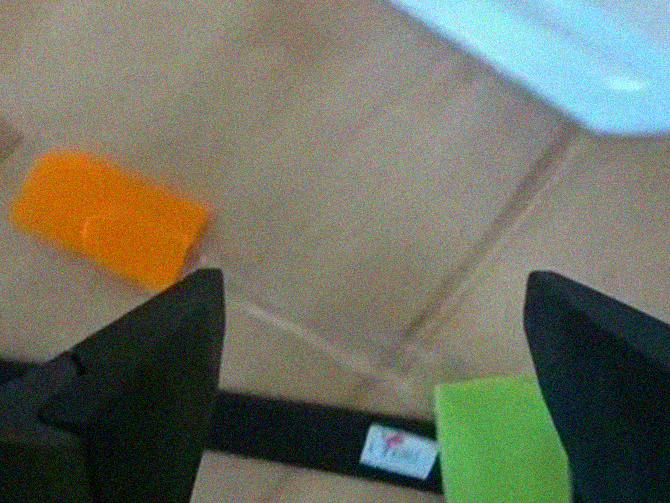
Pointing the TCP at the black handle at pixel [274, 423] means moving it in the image down.
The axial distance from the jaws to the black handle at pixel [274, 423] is 76 mm.
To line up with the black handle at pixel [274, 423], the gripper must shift left.
